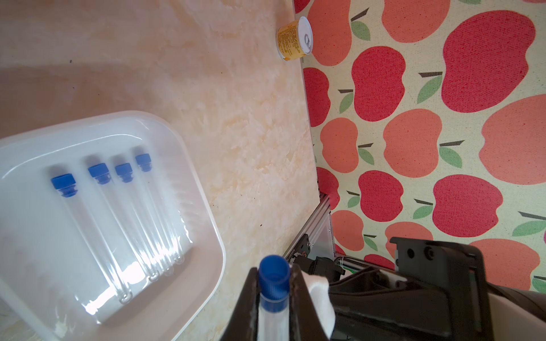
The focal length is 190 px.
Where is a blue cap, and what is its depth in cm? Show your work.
Location: (273, 271)
Endpoints: (259, 283), (289, 283)
Apparent size = 289 - 259 = 30 px
Real size ~ 1.3 cm
Distance from the camera = focal length * real size / apparent size = 190 * 1.3 / 30 = 8.2 cm
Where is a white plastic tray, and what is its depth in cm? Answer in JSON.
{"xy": [54, 284], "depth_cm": 19.3}
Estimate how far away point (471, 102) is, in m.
0.45
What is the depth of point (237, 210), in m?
0.39
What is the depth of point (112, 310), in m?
0.23
